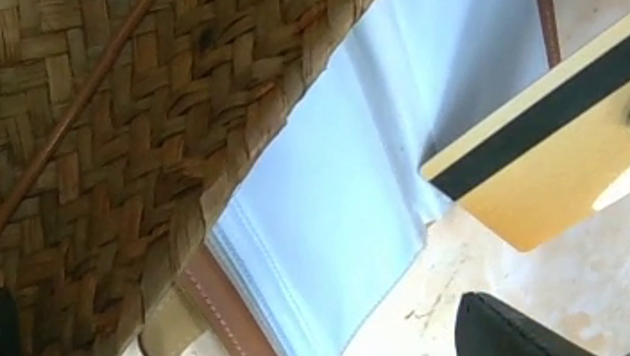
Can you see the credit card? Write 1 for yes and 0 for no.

1

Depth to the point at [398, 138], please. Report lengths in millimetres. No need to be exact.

~232 millimetres

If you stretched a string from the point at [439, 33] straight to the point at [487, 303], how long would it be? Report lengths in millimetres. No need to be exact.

~113 millimetres

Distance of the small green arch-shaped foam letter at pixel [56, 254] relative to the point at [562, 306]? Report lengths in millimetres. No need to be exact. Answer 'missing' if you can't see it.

missing

